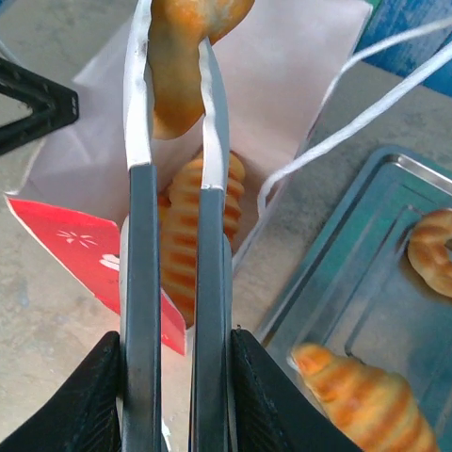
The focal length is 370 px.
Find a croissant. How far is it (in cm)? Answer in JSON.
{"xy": [367, 400], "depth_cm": 32.9}
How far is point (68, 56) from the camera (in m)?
0.547
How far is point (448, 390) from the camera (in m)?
0.372
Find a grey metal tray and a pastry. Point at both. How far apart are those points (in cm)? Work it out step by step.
Grey metal tray: at (355, 298), depth ≈ 40.8 cm
Pastry: at (449, 278), depth ≈ 38.8 cm
Gap in the image plane ≈ 9.5 cm
Depth gap = 40.8 - 38.8 = 2.0 cm
Distance = sqrt(gap in the image plane^2 + depth gap^2) = sqrt(9.5^2 + 2.0^2) = 9.7 cm
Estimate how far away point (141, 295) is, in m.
0.082
